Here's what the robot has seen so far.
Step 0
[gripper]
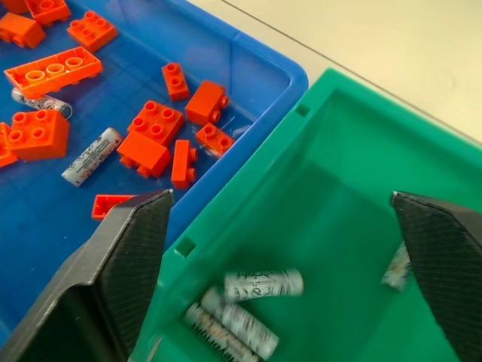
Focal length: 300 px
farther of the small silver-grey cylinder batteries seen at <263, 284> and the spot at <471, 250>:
The small silver-grey cylinder batteries seen at <263, 284>
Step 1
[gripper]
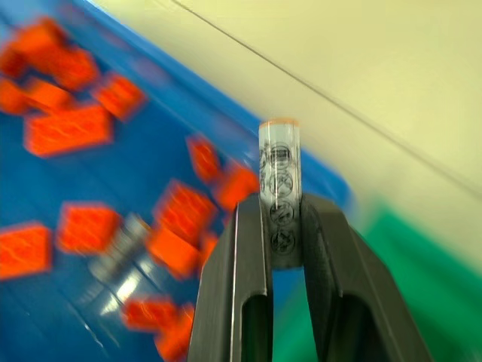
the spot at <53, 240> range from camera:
8.3 inches
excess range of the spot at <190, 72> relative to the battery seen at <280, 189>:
5.2 inches
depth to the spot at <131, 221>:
8.3 inches
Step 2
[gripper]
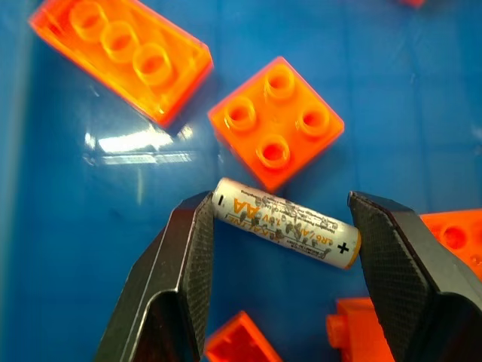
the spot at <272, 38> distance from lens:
4.6 inches
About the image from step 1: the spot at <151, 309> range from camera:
7.5 inches
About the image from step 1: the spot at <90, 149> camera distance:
9.2 inches
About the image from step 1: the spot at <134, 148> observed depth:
9.1 inches
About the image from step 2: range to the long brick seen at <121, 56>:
3.9 inches
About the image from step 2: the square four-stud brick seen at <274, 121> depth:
3.8 inches
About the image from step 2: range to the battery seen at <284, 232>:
3.7 inches
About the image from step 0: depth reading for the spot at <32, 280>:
7.3 inches
